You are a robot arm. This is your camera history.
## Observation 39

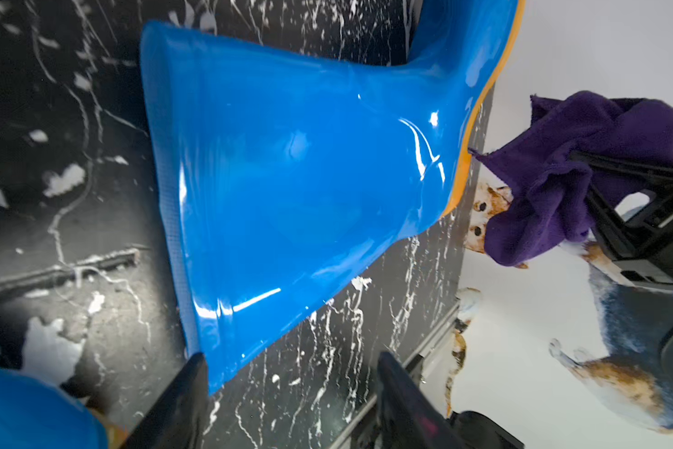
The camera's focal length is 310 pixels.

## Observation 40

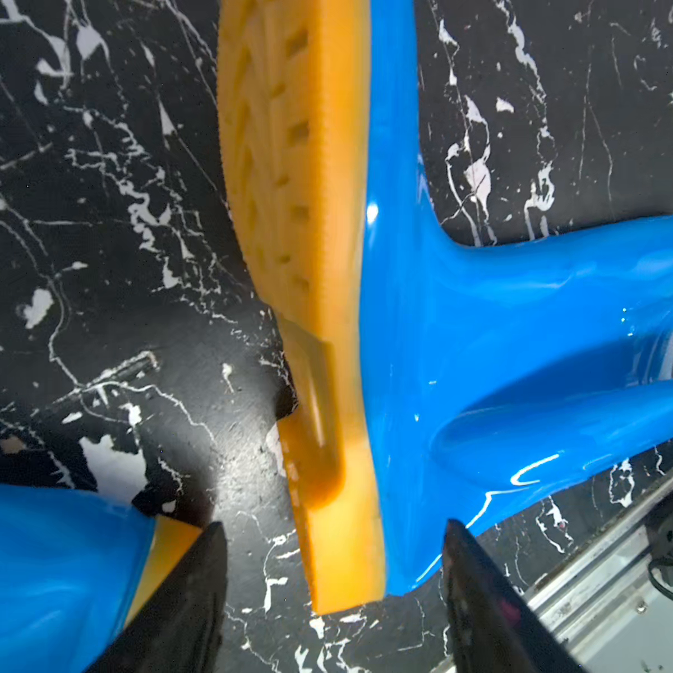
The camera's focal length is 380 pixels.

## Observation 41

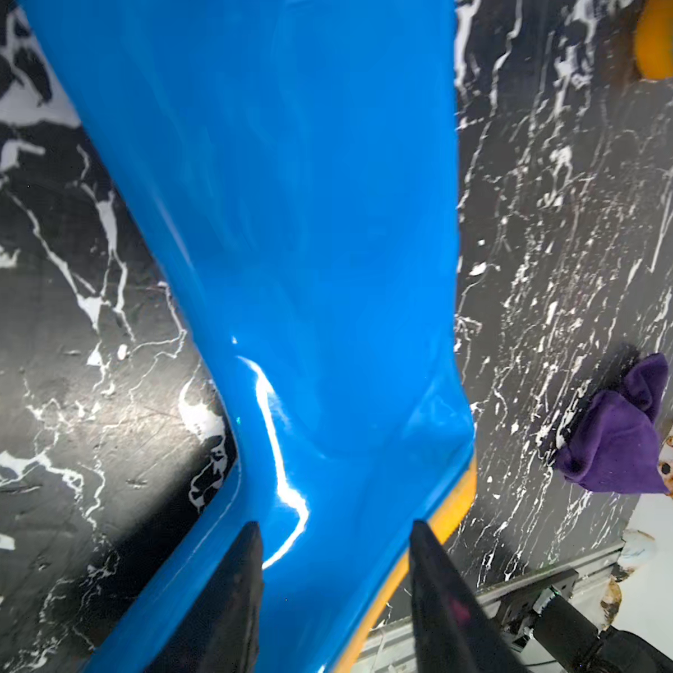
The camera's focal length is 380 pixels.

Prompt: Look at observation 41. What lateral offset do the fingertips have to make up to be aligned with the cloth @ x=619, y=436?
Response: 30.5 cm right, approximately.

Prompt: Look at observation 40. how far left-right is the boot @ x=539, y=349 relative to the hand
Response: 11.4 cm right, roughly.

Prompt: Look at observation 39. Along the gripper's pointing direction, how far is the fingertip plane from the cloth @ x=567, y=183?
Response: 15.3 cm along the approach axis.

